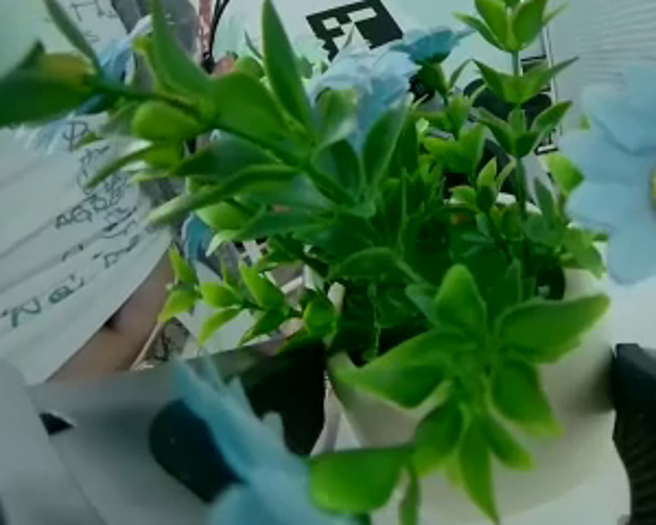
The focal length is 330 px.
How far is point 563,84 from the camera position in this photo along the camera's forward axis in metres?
0.97

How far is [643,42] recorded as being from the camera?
0.40 metres

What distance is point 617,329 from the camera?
0.931 ft

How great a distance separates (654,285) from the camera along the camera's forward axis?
290mm

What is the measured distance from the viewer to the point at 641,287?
30.1cm

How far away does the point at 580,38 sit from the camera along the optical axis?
696 mm
